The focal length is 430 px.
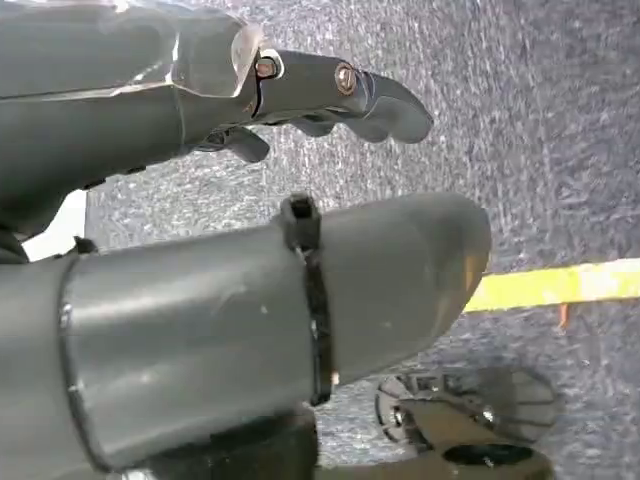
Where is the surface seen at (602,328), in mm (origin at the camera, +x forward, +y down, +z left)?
(519, 109, -346)

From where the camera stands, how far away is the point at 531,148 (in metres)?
0.589

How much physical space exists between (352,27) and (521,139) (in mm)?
372

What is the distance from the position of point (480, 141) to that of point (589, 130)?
13.7cm

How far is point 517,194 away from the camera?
23.24 inches

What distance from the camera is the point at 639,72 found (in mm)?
536

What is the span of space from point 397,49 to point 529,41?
0.672 feet

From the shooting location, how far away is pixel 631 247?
515mm

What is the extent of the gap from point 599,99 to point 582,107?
0.069 ft

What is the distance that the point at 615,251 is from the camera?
52.3 centimetres

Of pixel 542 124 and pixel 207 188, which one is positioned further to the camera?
pixel 207 188

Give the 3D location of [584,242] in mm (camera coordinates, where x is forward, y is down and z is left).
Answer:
(541, 3, -337)

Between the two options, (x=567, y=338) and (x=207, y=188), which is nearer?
(x=567, y=338)

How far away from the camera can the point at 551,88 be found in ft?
1.920

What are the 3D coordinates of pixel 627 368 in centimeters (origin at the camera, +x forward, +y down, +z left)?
(50.1, 15.3, -36.5)

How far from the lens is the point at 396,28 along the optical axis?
724 millimetres

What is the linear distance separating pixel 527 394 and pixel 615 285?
17.3 centimetres

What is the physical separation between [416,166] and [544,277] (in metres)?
0.247

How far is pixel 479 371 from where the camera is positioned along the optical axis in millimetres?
580

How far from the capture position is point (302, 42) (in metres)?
0.822

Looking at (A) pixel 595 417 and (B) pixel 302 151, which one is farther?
(B) pixel 302 151
